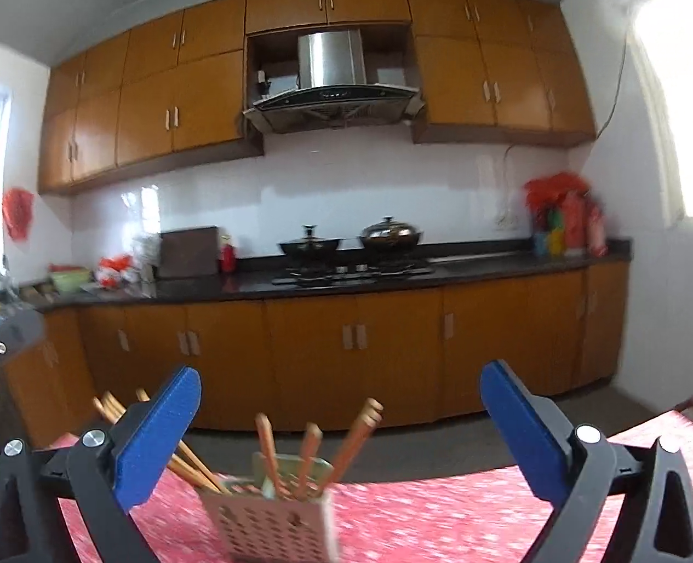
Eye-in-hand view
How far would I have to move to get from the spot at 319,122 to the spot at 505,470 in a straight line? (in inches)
Somewhere around 69.0 inches.
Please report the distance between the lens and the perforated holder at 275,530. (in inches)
About 10.3 inches.
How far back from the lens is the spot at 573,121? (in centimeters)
The camera is 145.1 centimeters from the spot at 573,121.
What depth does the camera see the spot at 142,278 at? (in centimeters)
184.6 centimeters.
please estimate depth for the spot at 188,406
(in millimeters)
Close to 101 millimeters.
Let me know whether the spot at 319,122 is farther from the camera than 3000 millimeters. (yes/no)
No
